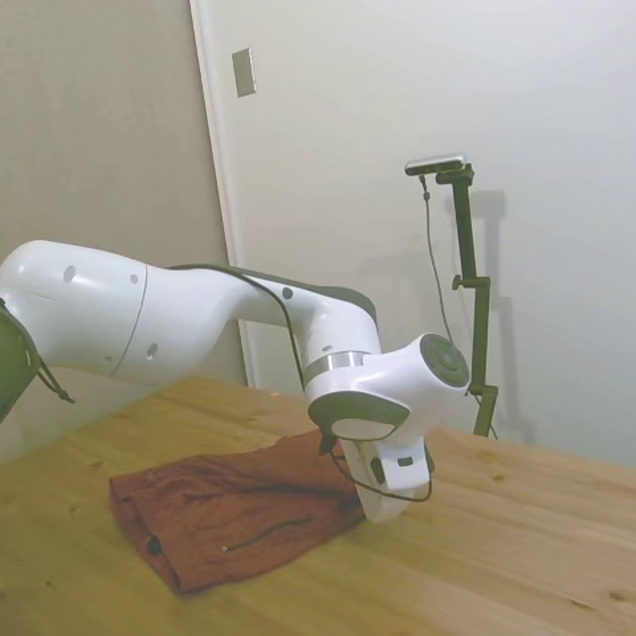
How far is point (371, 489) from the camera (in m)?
0.675
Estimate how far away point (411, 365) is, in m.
0.543
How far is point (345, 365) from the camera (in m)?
0.553
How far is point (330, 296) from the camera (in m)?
0.608
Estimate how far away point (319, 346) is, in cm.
57.9
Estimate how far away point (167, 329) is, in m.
0.423
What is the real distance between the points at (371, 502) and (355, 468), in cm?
5.2
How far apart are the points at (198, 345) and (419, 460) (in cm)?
35.1
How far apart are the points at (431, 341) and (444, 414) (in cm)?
8.4
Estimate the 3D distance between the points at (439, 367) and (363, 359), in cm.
7.7
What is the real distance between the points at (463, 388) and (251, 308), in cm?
24.0
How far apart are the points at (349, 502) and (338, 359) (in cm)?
29.1
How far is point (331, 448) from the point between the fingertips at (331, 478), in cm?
4.7
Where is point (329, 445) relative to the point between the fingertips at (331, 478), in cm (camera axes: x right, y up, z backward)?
-0.5, 5.4, 0.7
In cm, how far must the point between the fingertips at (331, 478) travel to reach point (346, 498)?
6.6
